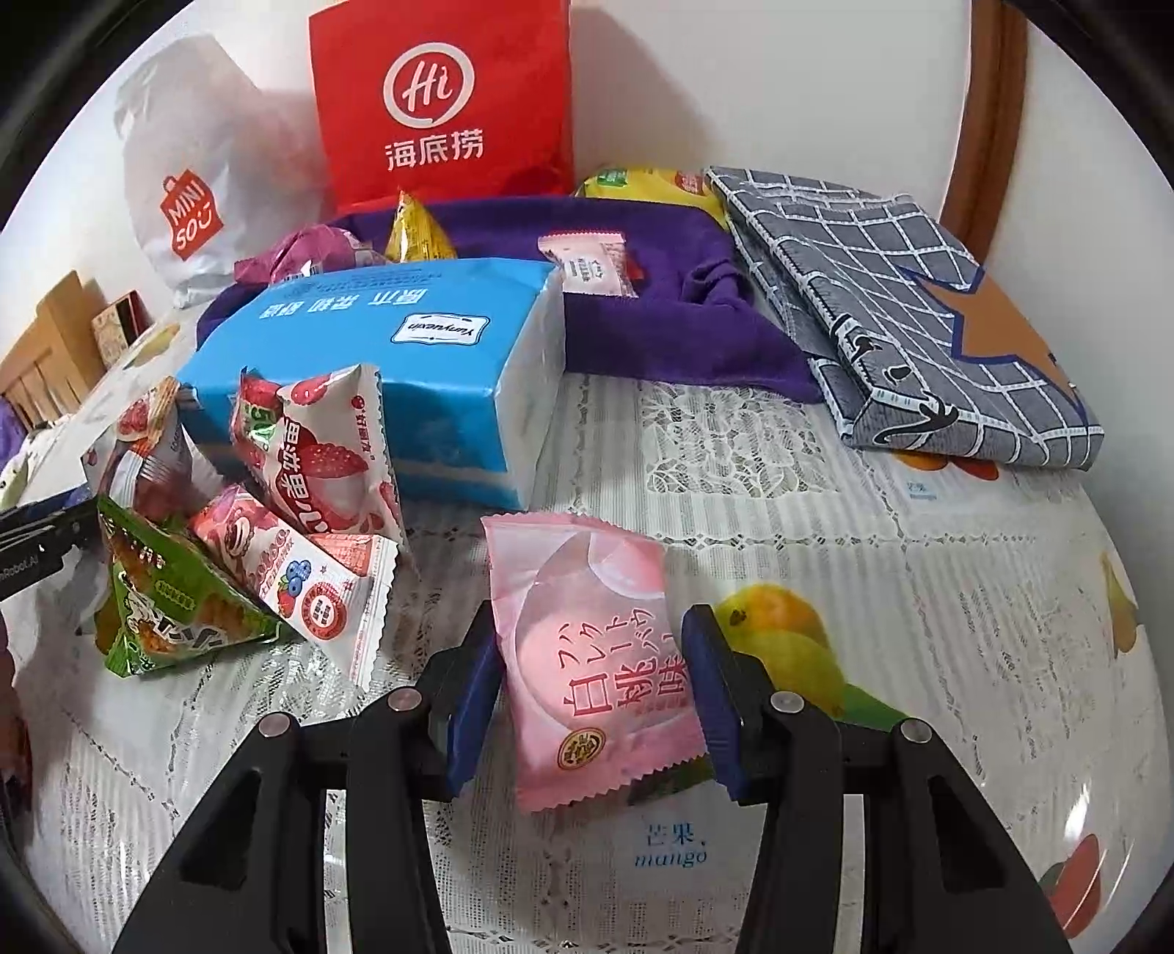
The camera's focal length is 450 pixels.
Q1. How wide is the pink snack packet at pixel (596, 677) from the gripper's point of view in m?
A1. 0.037

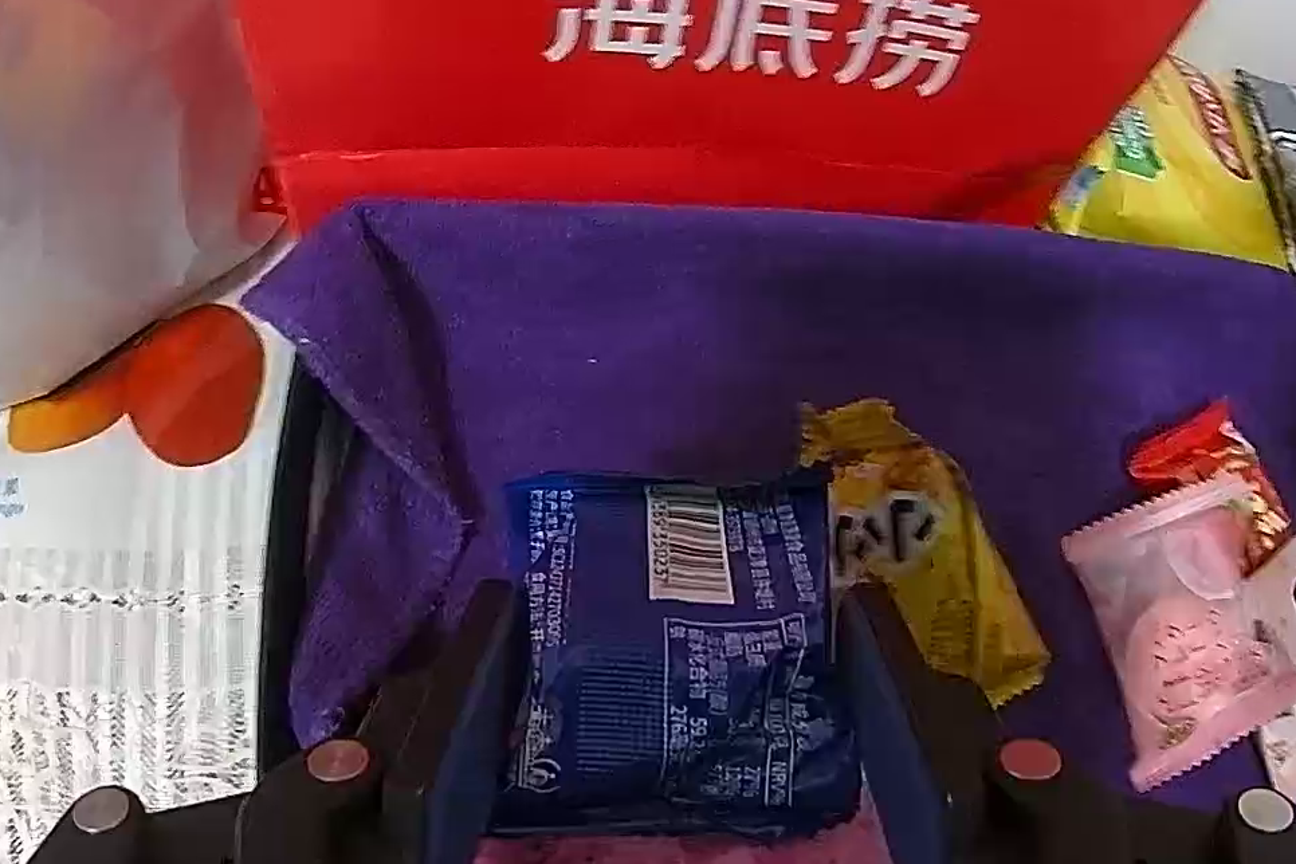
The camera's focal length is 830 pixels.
Q2. How wide is the blue packet at pixel (683, 705) from the gripper's point of view in m?
A2. 0.040

